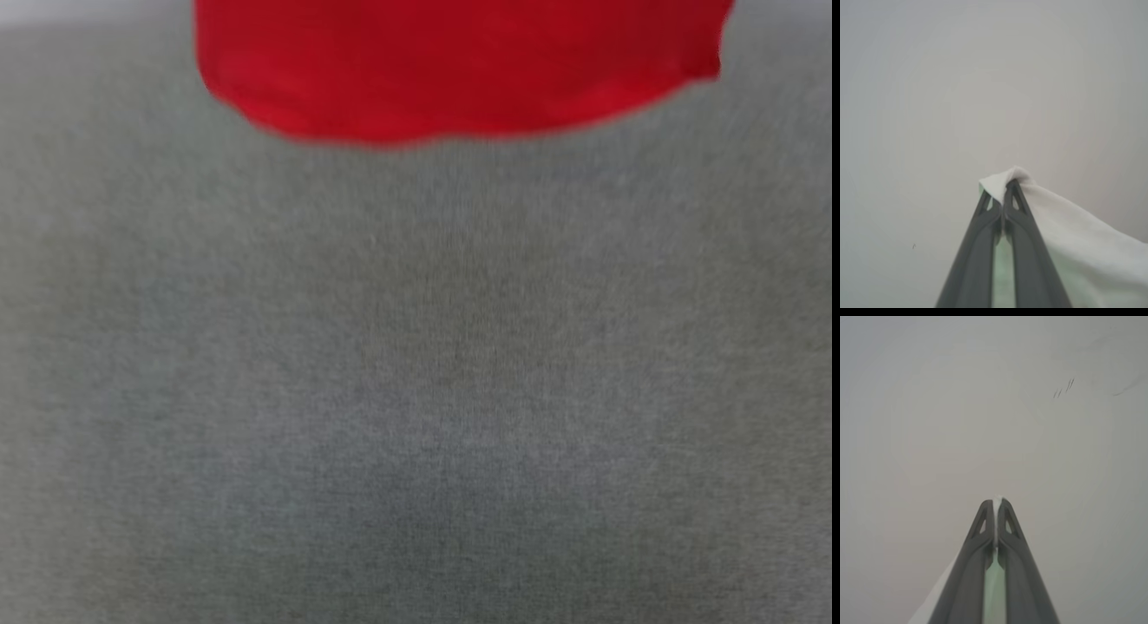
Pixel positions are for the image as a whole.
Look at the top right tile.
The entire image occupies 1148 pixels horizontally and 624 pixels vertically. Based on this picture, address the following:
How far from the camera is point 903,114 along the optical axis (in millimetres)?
382

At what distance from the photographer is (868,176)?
0.378 meters

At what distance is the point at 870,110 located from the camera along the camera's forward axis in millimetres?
375

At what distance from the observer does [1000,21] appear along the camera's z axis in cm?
38.9

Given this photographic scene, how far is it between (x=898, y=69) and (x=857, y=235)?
0.301 m

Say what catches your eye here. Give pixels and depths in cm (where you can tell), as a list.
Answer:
- pale plain wall [945,85]: 38.6 cm
- white sleeve [1073,239]

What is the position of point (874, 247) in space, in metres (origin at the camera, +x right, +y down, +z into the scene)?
(-0.211, 0.165, 0.381)

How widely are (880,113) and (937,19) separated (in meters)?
0.198

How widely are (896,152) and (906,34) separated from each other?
0.212 metres

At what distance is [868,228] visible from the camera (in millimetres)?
379

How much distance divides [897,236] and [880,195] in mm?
80

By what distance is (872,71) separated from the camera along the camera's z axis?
371 mm

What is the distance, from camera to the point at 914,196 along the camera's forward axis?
0.394 m

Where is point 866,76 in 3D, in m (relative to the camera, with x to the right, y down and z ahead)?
(-0.224, -0.136, 0.370)

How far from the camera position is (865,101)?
37.3 cm
